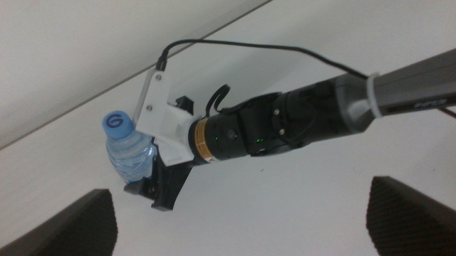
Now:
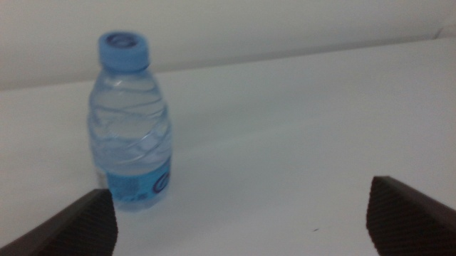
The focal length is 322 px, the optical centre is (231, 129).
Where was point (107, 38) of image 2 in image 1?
[106, 122]
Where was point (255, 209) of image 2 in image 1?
[224, 168]
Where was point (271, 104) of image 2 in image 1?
[224, 82]
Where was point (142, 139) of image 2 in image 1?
[143, 159]
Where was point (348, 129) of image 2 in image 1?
[282, 87]
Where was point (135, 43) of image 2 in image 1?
[122, 120]
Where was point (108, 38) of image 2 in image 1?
[106, 121]
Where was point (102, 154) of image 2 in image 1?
[124, 172]
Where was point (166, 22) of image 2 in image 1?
[128, 36]
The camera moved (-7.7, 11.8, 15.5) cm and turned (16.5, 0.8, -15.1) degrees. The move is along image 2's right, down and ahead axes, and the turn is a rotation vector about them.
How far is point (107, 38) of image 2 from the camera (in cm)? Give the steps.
Same point in image 1: (106, 122)
Lens distortion: small
Corrected for the turn = (106, 122) rotated by (-16.5, -0.8, 15.1) degrees = (92, 181)
Shift in y = 181 - 38 = 143 px
Pixels from centre = 181 - 129 = 52 px
Depth = (focal length × move down - pixels from centre × move ahead) / shift = (322 × 11.8 - 52 × 15.5) / 143 = (3799.6 - 806) / 143 = 2993.6 / 143 = 20.9 cm
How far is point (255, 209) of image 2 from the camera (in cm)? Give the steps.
Same point in image 1: (224, 168)
Lens distortion: small
Corrected for the turn = (224, 168) rotated by (-16.5, -0.8, 15.1) degrees = (195, 263)
Shift in x = 195 - 255 = -60 px
Pixels from centre = 195 - 231 = -36 px
Depth = (focal length × move right - pixels from centre × move ahead) / shift = (322 × (-7.7) - (-36) × 15.5) / (-60) = (-2479.4 - (-558)) / (-60) = -1921.4 / (-60) = 32.0 cm
